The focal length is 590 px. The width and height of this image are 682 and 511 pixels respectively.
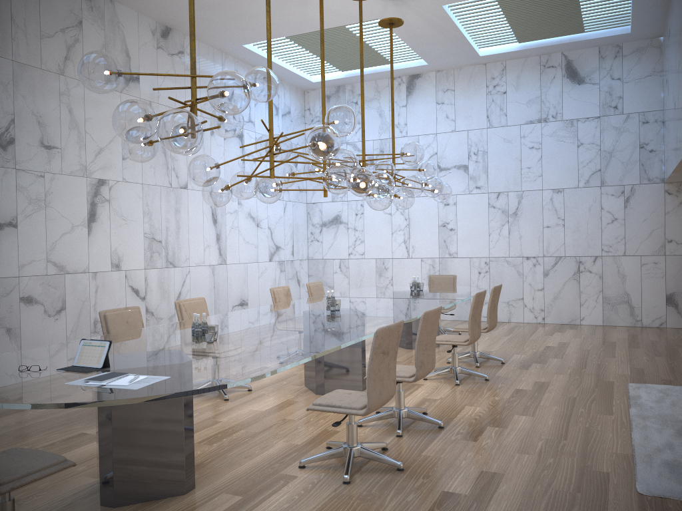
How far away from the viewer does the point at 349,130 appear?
5.15 m

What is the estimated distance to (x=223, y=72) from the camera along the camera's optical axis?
146 inches

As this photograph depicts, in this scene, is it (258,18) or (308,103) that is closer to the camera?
(258,18)

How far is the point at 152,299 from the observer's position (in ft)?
28.9

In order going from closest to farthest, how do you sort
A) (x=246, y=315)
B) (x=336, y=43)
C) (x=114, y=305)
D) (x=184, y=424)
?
(x=184, y=424), (x=246, y=315), (x=114, y=305), (x=336, y=43)

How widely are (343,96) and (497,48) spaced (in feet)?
11.2

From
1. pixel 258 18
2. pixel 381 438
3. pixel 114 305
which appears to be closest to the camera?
pixel 381 438

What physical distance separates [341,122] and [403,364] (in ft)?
11.9

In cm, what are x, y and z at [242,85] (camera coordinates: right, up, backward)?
(-62, 107, -371)

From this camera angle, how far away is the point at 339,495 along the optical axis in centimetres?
361

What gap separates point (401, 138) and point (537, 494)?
9.43 m

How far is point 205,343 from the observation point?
170 inches

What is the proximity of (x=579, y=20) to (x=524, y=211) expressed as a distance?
3.40 m

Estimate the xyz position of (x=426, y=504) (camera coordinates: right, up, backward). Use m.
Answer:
(0.50, -1.46, -3.46)

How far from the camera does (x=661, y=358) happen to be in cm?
758

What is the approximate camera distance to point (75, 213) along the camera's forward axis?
7573 mm

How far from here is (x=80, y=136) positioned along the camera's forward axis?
25.1ft

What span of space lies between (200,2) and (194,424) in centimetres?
599

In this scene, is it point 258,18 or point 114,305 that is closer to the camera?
point 114,305

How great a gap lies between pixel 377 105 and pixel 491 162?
8.86 feet

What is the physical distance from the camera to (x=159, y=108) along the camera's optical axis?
8.98 meters

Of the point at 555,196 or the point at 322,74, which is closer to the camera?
the point at 322,74

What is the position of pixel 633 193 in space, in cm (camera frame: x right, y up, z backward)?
(512, 109, -1036)
